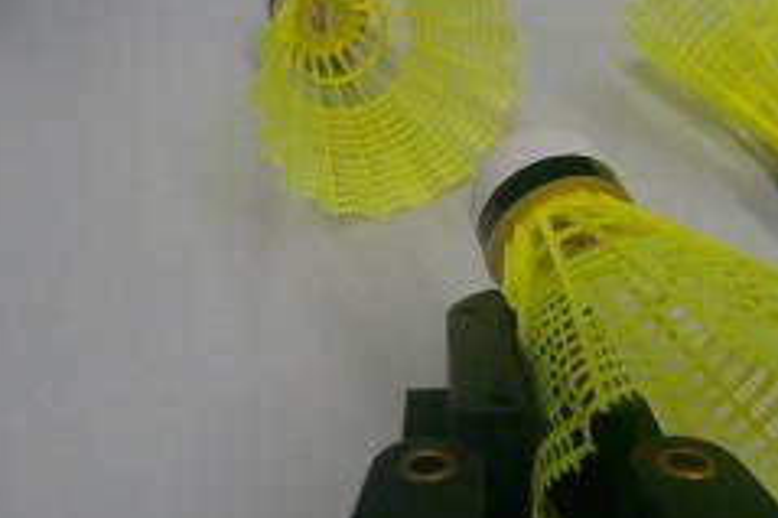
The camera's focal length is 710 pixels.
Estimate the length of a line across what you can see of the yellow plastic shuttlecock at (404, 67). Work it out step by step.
Physical span ≈ 6.3 cm
Opposite edges: (259, 113), (517, 33)
Span in pixels = √((517 − 259)² + (113 − 33)²) = 270 px
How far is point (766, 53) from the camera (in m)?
0.174
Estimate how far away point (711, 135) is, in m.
0.205
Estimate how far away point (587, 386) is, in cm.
7.6
